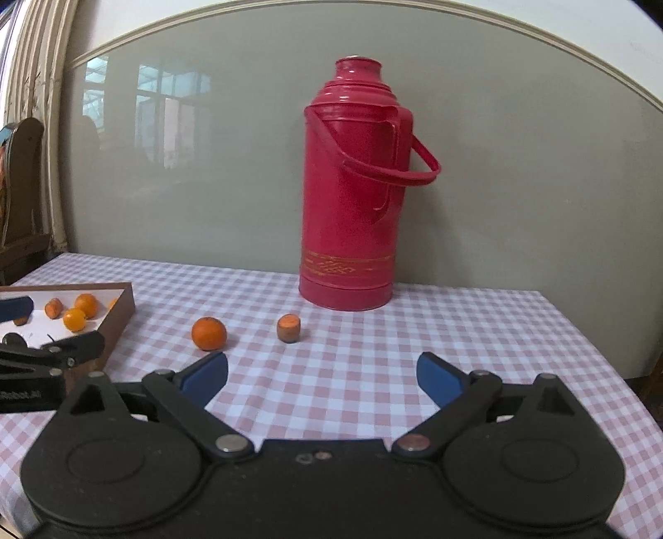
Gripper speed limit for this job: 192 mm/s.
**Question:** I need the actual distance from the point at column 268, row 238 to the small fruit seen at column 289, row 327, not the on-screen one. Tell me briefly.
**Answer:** They're about 10.8 in apart.

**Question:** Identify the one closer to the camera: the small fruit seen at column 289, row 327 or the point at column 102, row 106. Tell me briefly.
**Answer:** The small fruit seen at column 289, row 327 sits closer.

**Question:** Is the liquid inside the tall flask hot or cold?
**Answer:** Can't tell from the photo.

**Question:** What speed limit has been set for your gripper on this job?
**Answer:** The gripper speed limit is 192 mm/s.

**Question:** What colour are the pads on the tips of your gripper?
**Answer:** Dark blue.

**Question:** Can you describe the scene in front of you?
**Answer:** A table with a checked cloth stands against a pale, glossy wall panel, with a tall flask with a handle on it. A round orange fruit and a small orange-and-brown piece sit in front of the flask, and a tray with more small round items is on the left. Part of another gripper reaches in from the left edge, and my own open gripper is in the foreground.

